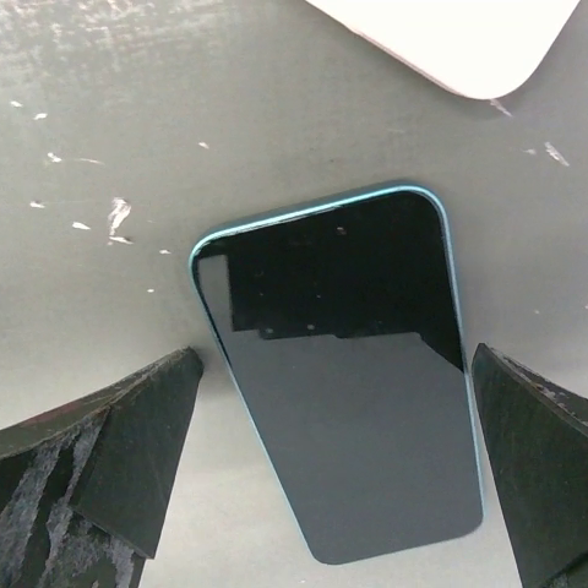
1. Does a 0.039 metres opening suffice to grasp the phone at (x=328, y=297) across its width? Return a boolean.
False
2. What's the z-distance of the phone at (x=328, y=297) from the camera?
Looks like 0.137 metres.
